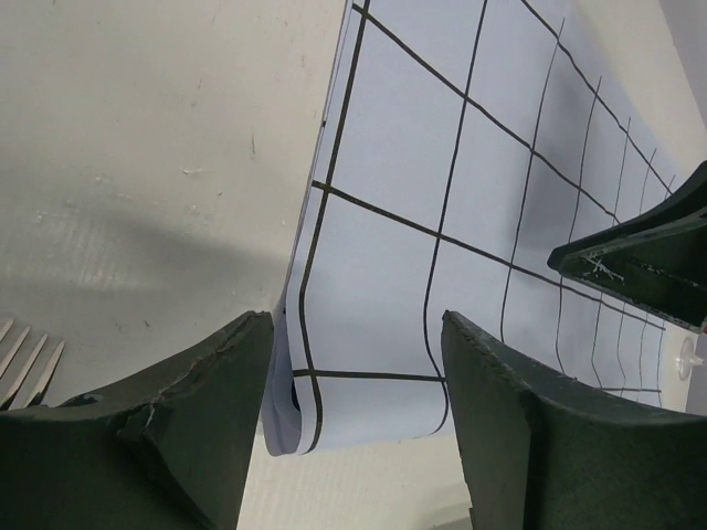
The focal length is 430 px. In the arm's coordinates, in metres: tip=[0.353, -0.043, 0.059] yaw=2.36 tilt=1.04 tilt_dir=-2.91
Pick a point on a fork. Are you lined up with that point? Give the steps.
Fork: at (16, 358)
Where the gripper would land if lowered vertically: (285, 307)
Gap right in the picture ~ -0.091 m
Gap up in the picture ~ -0.007 m
Picture right, in the arm's axes = (cos(yaw), sin(yaw)) = (cos(2.36), sin(2.36)) = (-0.710, 0.704)
Picture up, in the arm's axes = (-sin(yaw), cos(yaw)) = (-0.704, -0.710)
Move = gap right * picture right + gap up * picture up = -0.091 * (-0.710, 0.704) + (-0.007) * (-0.704, -0.710) = (0.070, -0.059) m
Goal = tip + move = (0.353, -0.043) + (0.070, -0.059) = (0.423, -0.102) m
Length of the move = sqrt(0.070**2 + (-0.059)**2) = 0.092 m
Lined up (within 0.02 m)? 0.092 >= 0.02, so no
